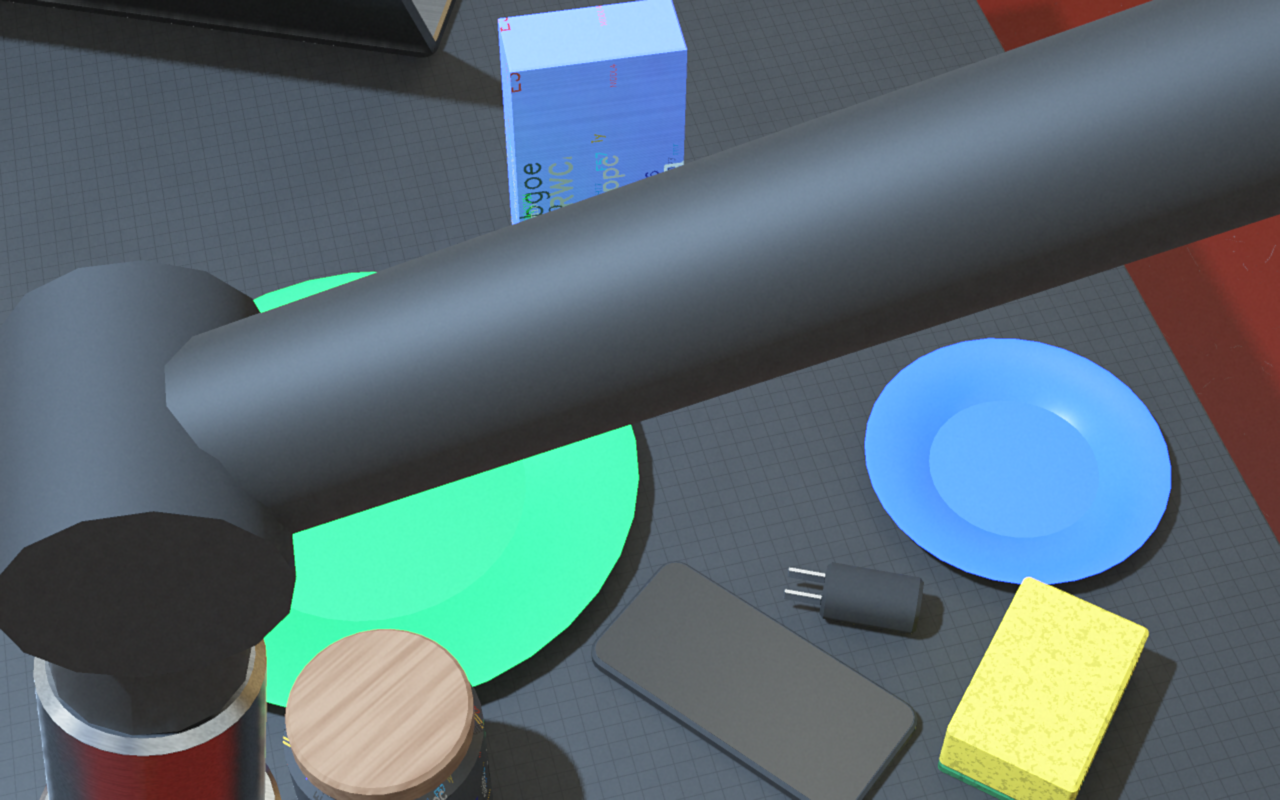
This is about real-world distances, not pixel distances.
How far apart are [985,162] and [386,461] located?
143 mm

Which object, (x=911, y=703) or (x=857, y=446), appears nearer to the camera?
(x=911, y=703)

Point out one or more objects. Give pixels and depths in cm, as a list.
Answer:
- sponge (1042, 697): 87.5 cm
- phone (753, 687): 91.0 cm

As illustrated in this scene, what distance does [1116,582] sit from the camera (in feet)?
3.138

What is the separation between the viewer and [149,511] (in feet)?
1.345

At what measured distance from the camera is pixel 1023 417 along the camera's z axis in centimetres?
101.4

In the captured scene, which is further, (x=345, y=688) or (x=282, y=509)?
(x=345, y=688)

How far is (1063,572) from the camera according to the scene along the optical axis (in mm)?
944

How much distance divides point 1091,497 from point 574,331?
62.5cm

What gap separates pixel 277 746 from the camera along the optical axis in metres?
0.899

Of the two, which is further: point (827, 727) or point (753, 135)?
point (753, 135)

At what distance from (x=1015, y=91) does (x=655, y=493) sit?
1.990ft

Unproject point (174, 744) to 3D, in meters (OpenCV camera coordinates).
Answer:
(-0.117, 0.086, 0.489)

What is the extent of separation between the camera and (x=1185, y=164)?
386mm

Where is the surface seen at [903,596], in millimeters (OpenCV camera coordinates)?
(124, 93, 921)

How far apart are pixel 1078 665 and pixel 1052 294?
0.851 feet

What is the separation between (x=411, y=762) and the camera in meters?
0.785

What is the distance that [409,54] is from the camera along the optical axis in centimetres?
118.2
